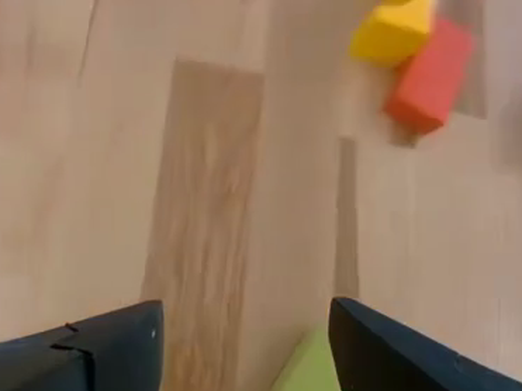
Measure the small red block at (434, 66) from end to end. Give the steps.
Real size ≈ 6.1 cm
Endpoints: (411, 127), (452, 23)
Size in the image = √((452 - 411)² + (127 - 23)²) = 112 px
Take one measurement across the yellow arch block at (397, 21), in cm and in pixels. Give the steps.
Real size ≈ 3.0 cm
Endpoints: (376, 10), (428, 37)
Size in the image = √((428 - 376)² + (37 - 10)²) = 59 px
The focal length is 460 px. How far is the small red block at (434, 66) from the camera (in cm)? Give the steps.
Depth = focal length · real size / size in the image = 460 · 6.1 / 112 = 25.1 cm
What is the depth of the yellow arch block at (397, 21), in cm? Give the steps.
Depth = focal length · real size / size in the image = 460 · 3.0 / 59 = 23.4 cm
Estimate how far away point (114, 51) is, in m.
0.222
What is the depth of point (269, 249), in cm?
21.6
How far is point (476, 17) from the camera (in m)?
0.264
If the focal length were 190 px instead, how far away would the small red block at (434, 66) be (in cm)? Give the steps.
Depth = focal length · real size / size in the image = 190 · 6.1 / 112 = 10.3 cm
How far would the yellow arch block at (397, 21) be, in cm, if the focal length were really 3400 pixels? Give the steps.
Depth = focal length · real size / size in the image = 3400 · 3.0 / 59 = 172.9 cm
